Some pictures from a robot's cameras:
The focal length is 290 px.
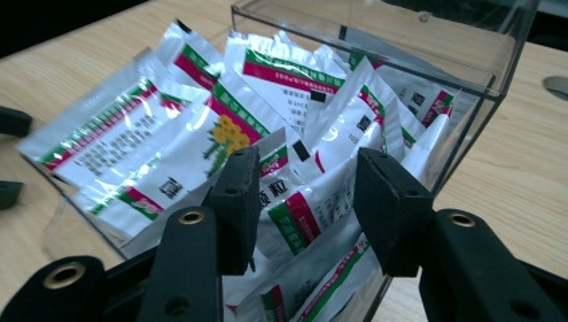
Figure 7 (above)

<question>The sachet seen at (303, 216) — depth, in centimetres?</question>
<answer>10.5 centimetres</answer>
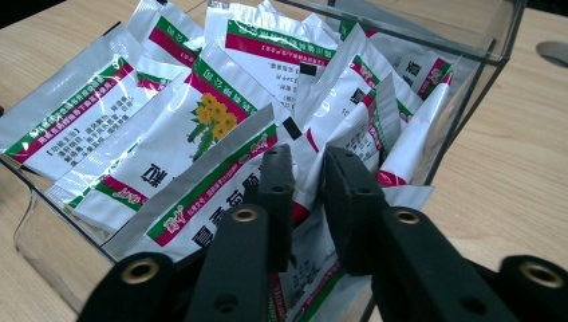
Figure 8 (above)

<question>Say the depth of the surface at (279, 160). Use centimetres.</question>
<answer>10.1 centimetres</answer>
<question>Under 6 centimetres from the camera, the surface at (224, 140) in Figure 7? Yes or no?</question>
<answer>no</answer>
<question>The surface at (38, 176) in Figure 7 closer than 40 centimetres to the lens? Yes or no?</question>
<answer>yes</answer>
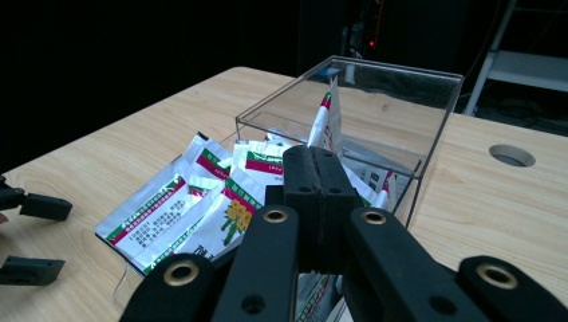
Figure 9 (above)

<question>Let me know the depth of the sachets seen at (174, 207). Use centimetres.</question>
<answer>19.5 centimetres</answer>
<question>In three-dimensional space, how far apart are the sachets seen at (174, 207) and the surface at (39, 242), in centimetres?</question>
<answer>20.1 centimetres</answer>
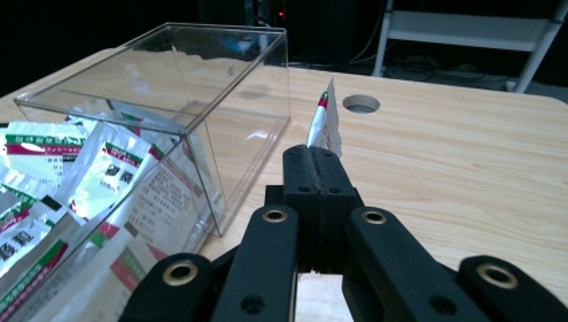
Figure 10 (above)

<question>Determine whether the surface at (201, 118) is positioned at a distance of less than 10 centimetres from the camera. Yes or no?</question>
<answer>no</answer>
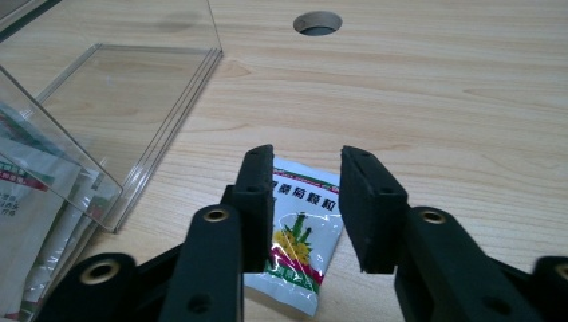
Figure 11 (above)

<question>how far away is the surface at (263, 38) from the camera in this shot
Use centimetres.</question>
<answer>29.0 centimetres</answer>
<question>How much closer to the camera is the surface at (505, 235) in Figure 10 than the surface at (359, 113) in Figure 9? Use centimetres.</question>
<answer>14.7 centimetres</answer>
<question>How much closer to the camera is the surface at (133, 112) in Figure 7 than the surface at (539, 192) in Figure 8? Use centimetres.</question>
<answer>6.7 centimetres</answer>
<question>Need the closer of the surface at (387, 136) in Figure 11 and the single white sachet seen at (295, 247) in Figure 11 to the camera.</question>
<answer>the single white sachet seen at (295, 247) in Figure 11</answer>
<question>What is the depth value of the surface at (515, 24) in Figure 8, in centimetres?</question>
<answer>12.8 centimetres</answer>
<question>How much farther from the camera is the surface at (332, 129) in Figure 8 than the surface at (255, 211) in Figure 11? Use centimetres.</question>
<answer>4.7 centimetres</answer>
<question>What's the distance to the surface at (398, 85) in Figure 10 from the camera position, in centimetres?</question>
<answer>42.8 centimetres</answer>
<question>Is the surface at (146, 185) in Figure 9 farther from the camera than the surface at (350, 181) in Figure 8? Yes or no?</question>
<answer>yes</answer>
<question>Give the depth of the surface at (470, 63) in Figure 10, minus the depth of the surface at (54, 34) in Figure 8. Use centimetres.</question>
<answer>152.5 centimetres</answer>
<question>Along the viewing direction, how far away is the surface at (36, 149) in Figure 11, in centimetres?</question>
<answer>12.2 centimetres</answer>
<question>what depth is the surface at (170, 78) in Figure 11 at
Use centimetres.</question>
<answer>24.0 centimetres</answer>
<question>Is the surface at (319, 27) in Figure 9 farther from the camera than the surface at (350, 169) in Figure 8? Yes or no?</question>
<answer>yes</answer>
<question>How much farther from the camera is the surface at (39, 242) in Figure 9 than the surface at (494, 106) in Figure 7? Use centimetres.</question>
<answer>16.3 centimetres</answer>
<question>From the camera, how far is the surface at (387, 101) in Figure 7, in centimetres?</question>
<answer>15.1 centimetres</answer>
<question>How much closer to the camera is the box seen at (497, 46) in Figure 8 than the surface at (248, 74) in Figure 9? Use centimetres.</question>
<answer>49.8 centimetres</answer>
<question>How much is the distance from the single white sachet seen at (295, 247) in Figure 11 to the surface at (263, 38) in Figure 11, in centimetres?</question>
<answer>21.8 centimetres</answer>
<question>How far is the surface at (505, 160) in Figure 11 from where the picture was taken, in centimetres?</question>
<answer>18.0 centimetres</answer>
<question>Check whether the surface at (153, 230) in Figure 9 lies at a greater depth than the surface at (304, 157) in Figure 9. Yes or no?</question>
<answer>yes</answer>
